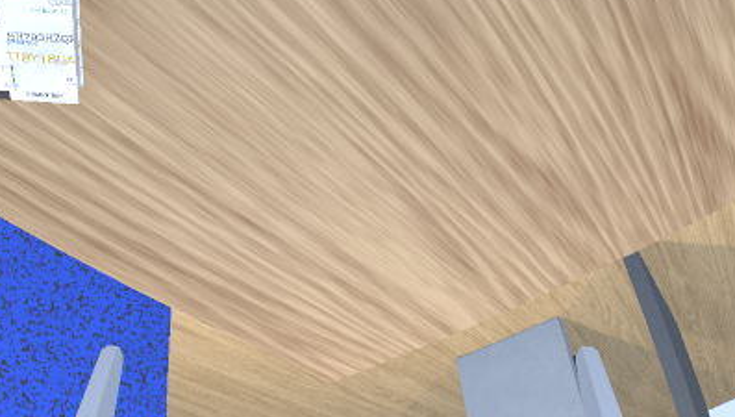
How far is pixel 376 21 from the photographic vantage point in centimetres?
35.6

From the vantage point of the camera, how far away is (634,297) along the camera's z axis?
2.232m

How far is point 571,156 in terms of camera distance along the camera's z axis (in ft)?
1.538

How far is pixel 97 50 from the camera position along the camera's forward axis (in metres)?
0.343

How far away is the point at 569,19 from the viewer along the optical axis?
0.368 m

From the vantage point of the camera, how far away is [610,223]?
546mm

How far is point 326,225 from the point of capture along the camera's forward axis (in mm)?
497
